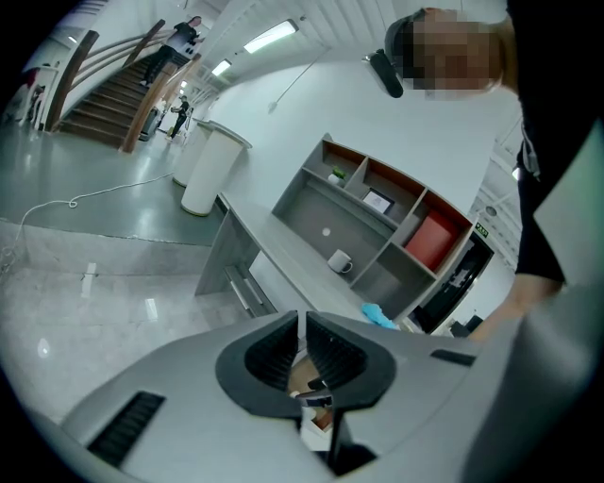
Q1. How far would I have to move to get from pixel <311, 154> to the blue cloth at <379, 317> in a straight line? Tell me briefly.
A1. About 895mm.

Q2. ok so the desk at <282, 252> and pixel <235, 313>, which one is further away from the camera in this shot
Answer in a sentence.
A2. The more distant is pixel <235, 313>.

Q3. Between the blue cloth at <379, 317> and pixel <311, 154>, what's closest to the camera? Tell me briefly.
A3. The blue cloth at <379, 317>, I think.

